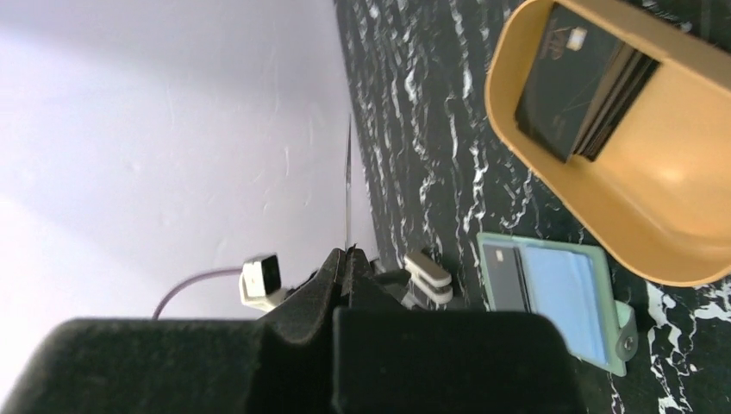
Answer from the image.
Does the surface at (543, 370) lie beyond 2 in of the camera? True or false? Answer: False.
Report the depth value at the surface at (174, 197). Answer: 27.5 in.
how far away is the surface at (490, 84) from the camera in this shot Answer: 11.1 in.
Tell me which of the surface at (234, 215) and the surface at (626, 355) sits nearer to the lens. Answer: The surface at (626, 355).
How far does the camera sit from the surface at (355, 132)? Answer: 29.5 in.
